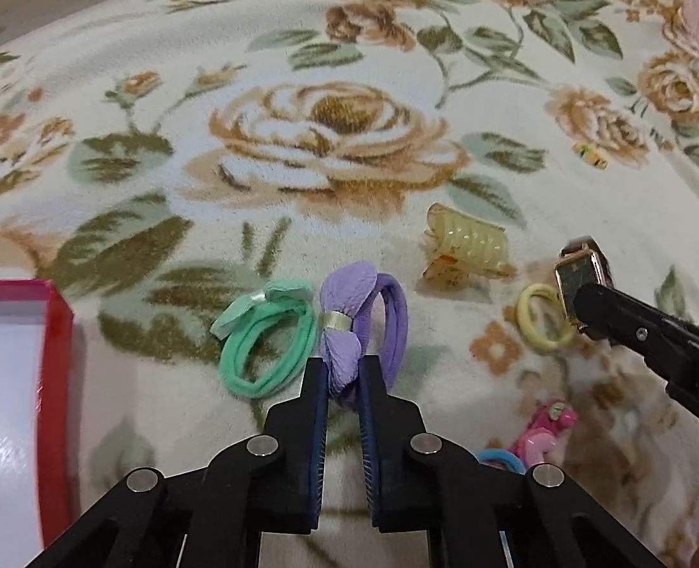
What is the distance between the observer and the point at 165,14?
0.798ft

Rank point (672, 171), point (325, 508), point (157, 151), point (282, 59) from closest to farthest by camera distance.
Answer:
point (325, 508) → point (157, 151) → point (282, 59) → point (672, 171)

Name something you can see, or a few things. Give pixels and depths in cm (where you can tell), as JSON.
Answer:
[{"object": "purple bow tie", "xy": [354, 323]}, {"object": "floral blanket", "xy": [336, 188], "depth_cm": 19.8}, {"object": "red box", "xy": [60, 323], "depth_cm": 12.3}]

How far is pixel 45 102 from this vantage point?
0.626 ft

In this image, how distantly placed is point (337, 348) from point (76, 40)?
0.319 meters

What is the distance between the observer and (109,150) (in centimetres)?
18.4

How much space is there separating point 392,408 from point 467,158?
0.604 feet

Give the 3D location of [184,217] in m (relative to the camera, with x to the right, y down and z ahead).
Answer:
(-0.080, -0.032, 0.178)

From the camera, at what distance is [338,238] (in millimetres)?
185

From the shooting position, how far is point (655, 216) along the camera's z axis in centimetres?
25.4

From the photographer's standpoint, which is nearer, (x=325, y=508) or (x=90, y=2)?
(x=325, y=508)

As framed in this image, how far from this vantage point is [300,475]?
0.077 metres

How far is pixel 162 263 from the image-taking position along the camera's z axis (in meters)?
0.167

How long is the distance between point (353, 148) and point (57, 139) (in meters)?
0.186

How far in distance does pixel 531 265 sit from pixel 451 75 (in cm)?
17.8

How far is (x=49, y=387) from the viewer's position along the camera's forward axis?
0.108m

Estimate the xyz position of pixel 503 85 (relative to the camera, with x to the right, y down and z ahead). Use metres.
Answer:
(0.136, -0.172, 0.294)

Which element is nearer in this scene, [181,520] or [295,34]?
[181,520]
